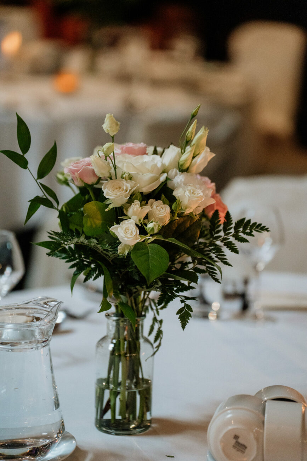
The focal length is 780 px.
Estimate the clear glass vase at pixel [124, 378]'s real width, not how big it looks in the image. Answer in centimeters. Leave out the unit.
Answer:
6.9
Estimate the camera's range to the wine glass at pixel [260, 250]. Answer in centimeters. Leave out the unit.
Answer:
145.9
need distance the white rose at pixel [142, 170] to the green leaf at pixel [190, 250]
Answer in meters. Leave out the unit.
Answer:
0.109
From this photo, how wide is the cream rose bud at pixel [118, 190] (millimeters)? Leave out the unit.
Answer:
37
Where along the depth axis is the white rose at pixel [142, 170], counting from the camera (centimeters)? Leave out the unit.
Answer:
91.3
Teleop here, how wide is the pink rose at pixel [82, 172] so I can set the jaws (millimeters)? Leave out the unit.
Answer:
40
